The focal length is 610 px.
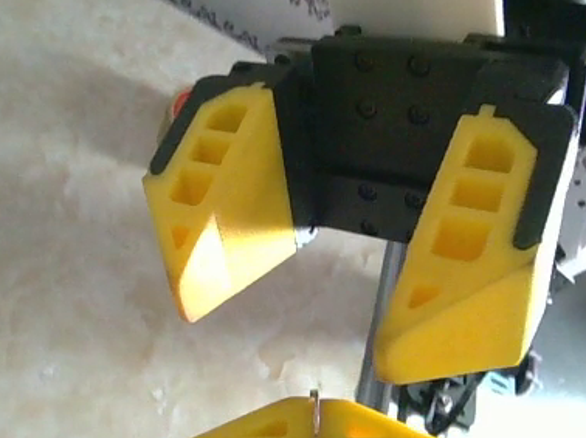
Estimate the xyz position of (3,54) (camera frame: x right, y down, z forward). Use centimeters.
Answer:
(-25.7, -14.6, 54.5)

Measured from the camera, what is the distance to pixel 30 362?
15.74 inches

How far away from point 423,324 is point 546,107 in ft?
0.197

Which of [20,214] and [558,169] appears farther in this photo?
[20,214]

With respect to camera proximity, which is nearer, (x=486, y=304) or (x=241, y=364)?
(x=486, y=304)

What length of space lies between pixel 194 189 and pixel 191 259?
24 mm

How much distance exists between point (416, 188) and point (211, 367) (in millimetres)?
304

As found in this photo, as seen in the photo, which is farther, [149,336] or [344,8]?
[149,336]

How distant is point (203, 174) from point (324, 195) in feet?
0.195

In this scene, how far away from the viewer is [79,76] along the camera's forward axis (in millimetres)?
570

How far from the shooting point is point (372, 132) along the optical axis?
0.605 feet

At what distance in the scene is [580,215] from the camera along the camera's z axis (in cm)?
43.2

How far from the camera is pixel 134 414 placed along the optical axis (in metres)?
0.408

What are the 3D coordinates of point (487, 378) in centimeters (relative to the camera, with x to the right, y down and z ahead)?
(18.0, 14.8, 56.0)

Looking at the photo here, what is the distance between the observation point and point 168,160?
163 millimetres

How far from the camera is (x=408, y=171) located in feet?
0.617

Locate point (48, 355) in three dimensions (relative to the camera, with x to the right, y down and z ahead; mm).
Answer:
(-161, 90, 407)

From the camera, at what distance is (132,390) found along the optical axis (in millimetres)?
417

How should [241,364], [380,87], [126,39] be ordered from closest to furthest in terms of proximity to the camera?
1. [380,87]
2. [241,364]
3. [126,39]

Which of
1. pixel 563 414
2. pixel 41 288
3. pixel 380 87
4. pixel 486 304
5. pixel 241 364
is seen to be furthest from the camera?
pixel 563 414

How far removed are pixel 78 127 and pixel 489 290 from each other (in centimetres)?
47.9

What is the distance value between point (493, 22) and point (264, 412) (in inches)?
5.29

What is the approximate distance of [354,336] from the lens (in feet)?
1.717
